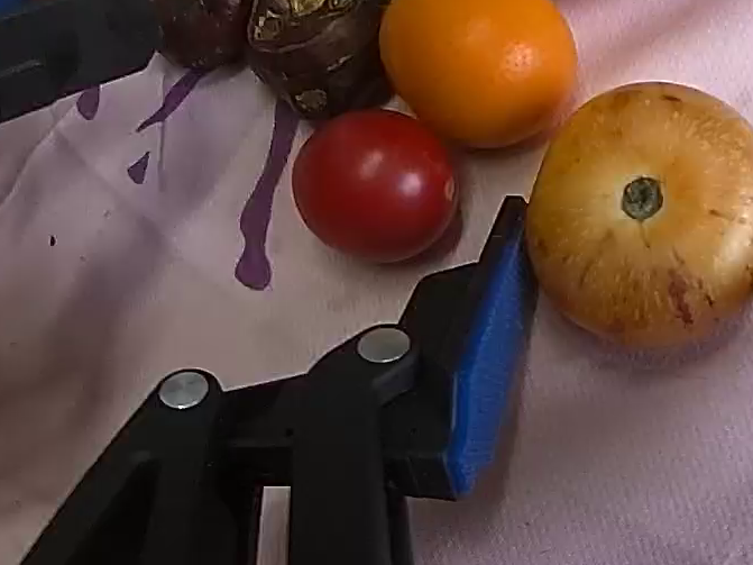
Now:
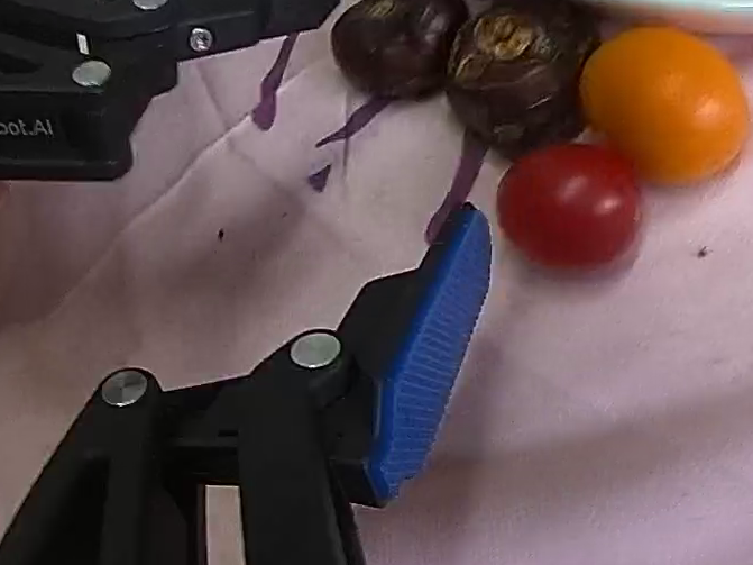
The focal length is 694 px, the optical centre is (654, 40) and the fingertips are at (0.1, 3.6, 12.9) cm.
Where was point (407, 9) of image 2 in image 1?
out of view
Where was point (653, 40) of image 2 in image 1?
out of view
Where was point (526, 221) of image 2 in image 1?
[323, 206]
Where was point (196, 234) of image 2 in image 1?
[32, 242]
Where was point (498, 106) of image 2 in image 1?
[296, 70]
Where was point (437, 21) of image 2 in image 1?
out of view
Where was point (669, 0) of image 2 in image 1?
out of view
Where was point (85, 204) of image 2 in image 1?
out of view
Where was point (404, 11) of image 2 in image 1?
out of view
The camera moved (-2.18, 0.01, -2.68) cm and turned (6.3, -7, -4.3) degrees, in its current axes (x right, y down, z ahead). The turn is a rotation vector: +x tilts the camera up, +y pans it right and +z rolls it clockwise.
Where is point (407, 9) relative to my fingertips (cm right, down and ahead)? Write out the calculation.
Same point in image 1: out of view, so can't triangulate
Depth ≈ 18.7 cm
Right of the camera ≈ -7.0 cm
Down from the camera ≈ -0.9 cm
From the fingertips = (right, down, depth) - fingertips = (-7.0, -0.9, 18.7) - (0.1, 3.6, 12.9) = (-7.1, -4.5, 5.8) cm
Between the fingers? no
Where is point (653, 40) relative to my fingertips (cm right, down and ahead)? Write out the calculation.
Same point in image 1: out of view, so can't triangulate
Depth ≈ 15.9 cm
Right of the camera = (x - centre x) · depth / focal length = (653 - 654) · 15.9 / 694 = 0.0 cm
Down from the camera = (y - centre y) · depth / focal length = (40 - 40) · 15.9 / 694 = 0.0 cm
From the fingertips = (right, down, depth) - fingertips = (0.0, 0.0, 15.9) - (0.1, 3.6, 12.9) = (-0.1, -3.6, 3.0) cm
Between the fingers? no
